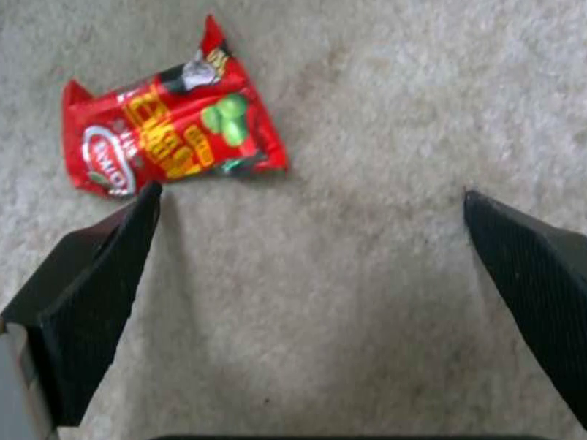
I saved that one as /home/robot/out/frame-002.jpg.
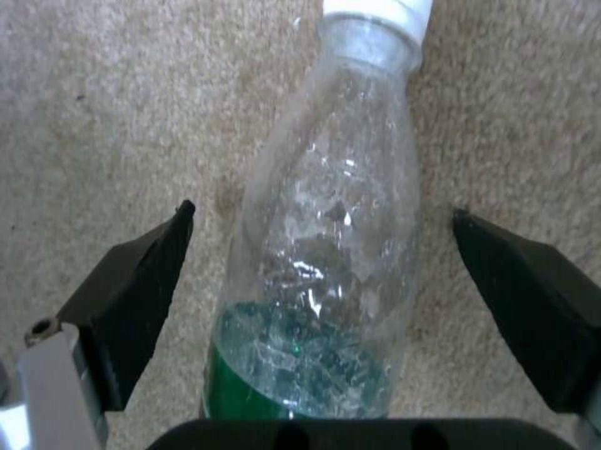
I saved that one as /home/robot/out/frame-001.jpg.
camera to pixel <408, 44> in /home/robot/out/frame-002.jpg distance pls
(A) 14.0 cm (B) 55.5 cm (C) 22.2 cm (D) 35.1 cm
(A) 14.0 cm
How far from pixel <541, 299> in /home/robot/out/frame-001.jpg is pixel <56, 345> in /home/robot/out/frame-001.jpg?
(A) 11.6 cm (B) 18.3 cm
(A) 11.6 cm
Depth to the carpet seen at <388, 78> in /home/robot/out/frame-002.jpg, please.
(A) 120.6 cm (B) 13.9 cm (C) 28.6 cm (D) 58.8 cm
(B) 13.9 cm
